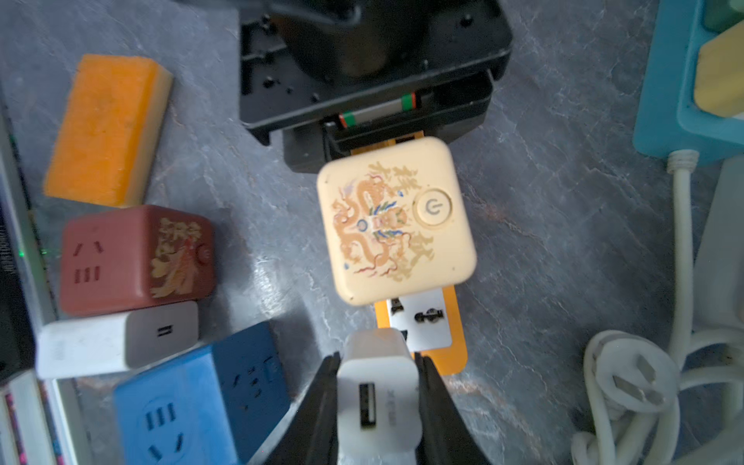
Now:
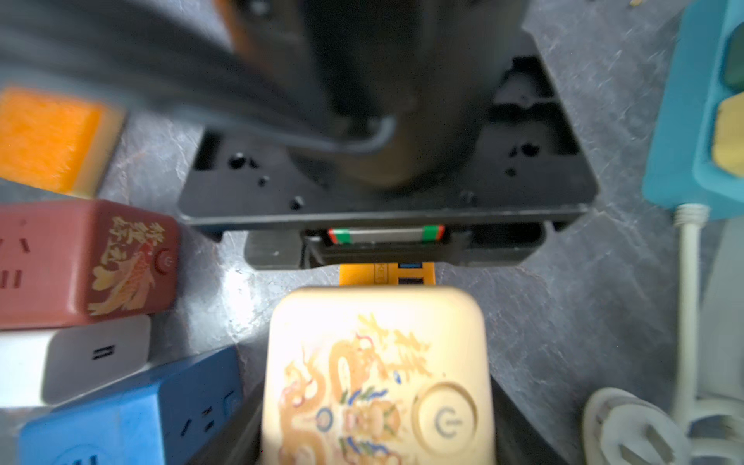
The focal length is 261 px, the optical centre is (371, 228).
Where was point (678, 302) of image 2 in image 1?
[675, 247]
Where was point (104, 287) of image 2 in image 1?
[160, 275]
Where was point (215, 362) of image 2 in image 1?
[253, 333]
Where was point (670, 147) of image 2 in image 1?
[656, 99]
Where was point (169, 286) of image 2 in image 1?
[209, 275]
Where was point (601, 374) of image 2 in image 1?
[601, 320]
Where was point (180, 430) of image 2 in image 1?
[232, 382]
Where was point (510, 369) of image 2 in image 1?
[513, 322]
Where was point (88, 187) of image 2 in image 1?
[136, 199]
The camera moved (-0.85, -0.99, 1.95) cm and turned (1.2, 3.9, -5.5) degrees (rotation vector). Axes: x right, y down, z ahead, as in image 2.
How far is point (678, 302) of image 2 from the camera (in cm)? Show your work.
Same point in image 1: (675, 247)
Lens distortion: small
Corrected for the turn = (675, 247) rotated by (-1.2, -3.9, 5.5) degrees = (634, 277)
Parallax in x = 634 - 678 = -44 px
Pixels from centre = 634 - 371 = 263 px
Depth = (focal length × move right - pixels from centre × move ahead) / parallax = (261 × (-0.85) - 263 × 1.95) / (-44) = (-221.85 - 512.85) / (-44) = -734.7 / (-44) = 16.7 cm
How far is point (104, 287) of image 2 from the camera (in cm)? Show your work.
Same point in image 1: (160, 275)
Lens distortion: small
Corrected for the turn = (160, 275) rotated by (-1.2, -3.9, 5.5) degrees = (124, 261)
Parallax in y = 261 - 287 = -26 px
Pixels from centre = 261 - 228 = 33 px
Depth = (focal length × move down - pixels from centre × move ahead) / parallax = (261 × (-0.99) - 33 × 1.95) / (-26) = (-258.39 - 64.35) / (-26) = -322.74 / (-26) = 12.4 cm
